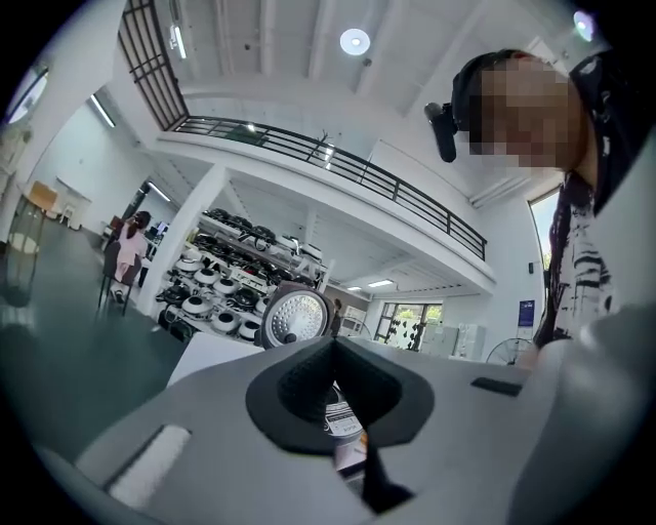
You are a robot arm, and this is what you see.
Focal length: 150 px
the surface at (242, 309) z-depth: 159 centimetres
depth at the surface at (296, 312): 53 centimetres
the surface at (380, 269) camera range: 383 centimetres
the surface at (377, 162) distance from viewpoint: 288 centimetres
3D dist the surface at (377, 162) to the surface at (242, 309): 354 centimetres
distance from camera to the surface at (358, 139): 425 centimetres
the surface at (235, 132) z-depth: 225 centimetres
